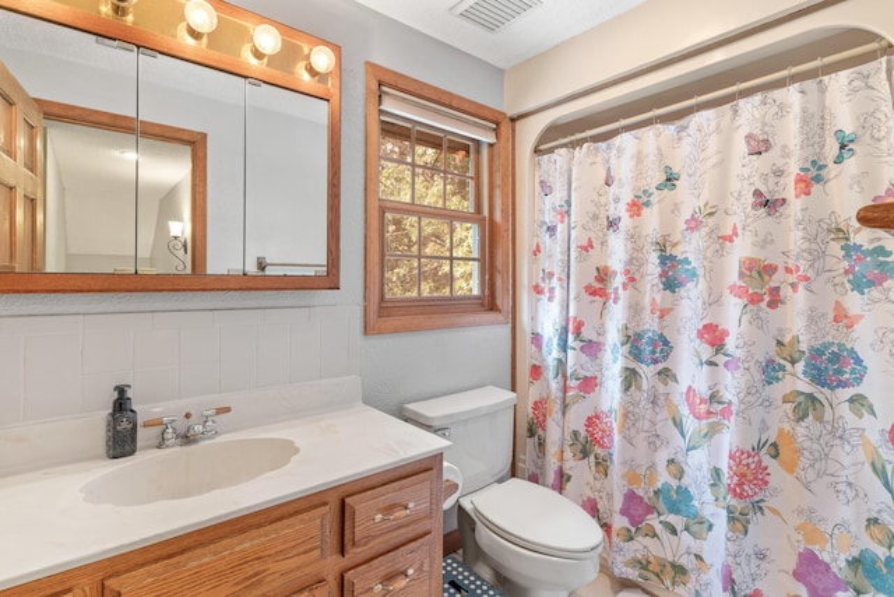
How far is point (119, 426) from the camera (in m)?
1.194
